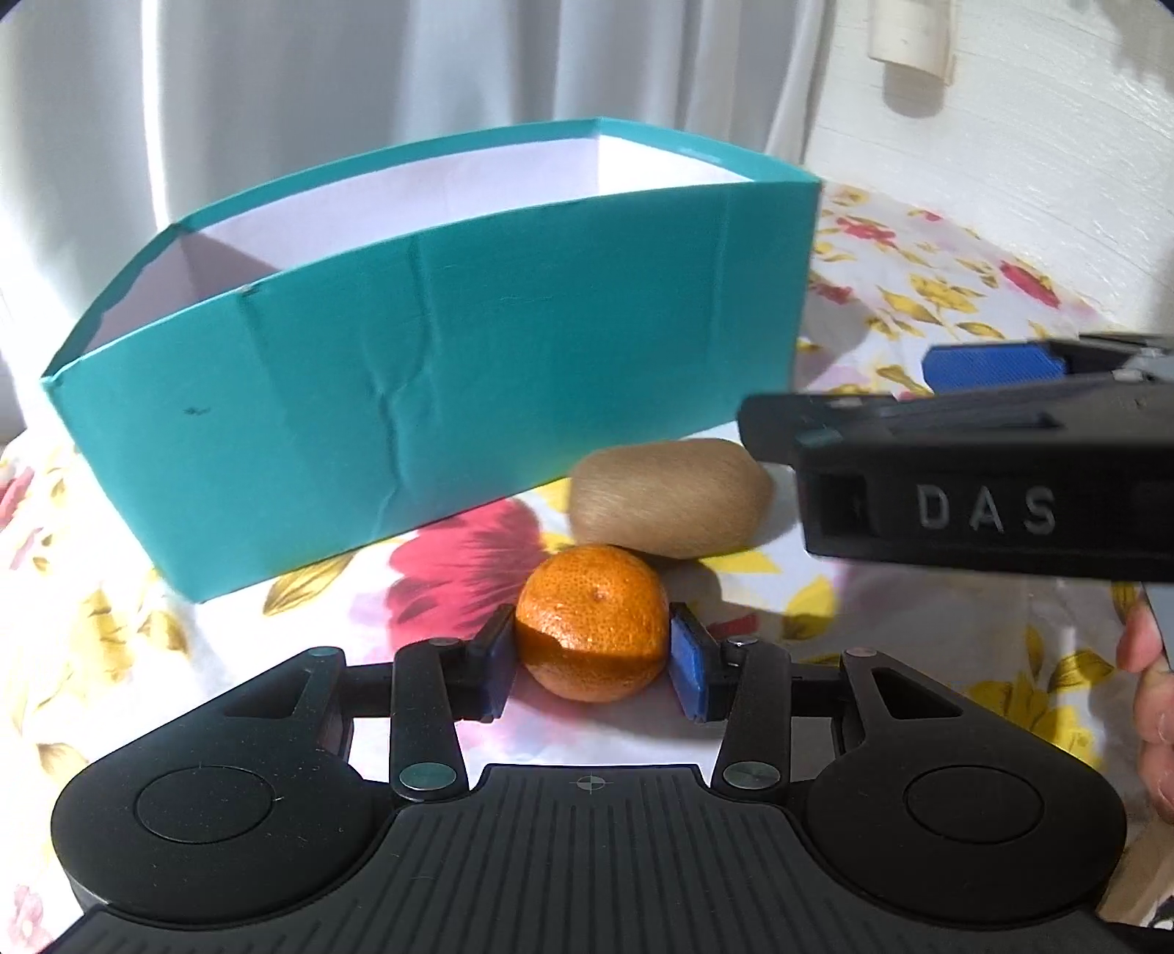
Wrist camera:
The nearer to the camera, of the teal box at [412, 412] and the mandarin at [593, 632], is the mandarin.
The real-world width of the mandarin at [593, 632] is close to four centimetres.
